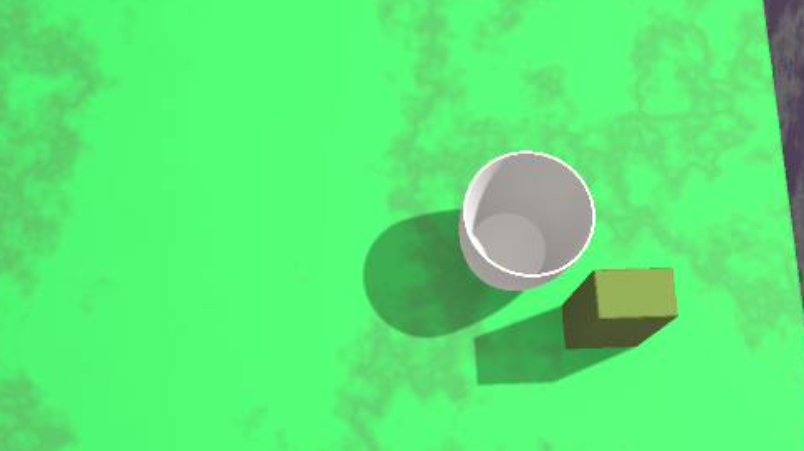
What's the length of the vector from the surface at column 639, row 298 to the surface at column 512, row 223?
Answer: Approximately 12.0 centimeters
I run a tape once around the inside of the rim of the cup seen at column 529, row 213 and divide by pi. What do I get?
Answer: Approximately 7.0 centimeters
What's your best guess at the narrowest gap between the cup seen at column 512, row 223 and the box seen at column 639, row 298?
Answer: Approximately 1.0 centimeters
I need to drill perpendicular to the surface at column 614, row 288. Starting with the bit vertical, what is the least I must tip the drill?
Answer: Approximately 0 degrees
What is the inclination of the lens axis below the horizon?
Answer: Approximately 73 degrees
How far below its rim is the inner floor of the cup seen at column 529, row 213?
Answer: Approximately 7.7 centimeters
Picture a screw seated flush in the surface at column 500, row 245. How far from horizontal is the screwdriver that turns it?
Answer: Approximately 90 degrees
